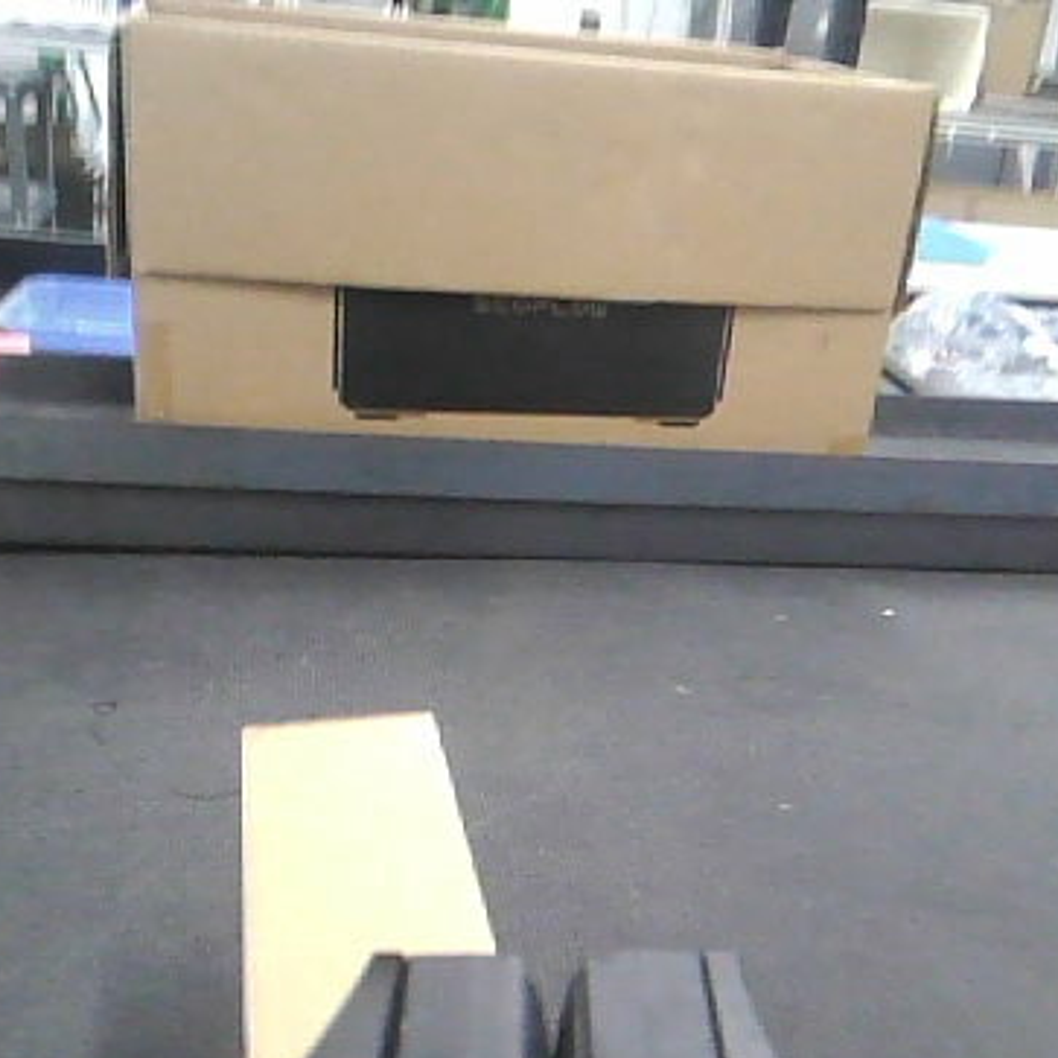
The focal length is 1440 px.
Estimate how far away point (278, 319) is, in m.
0.85
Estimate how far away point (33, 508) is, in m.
0.85
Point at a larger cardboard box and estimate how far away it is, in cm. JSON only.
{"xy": [426, 225], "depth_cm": 83.5}
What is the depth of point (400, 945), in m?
0.35
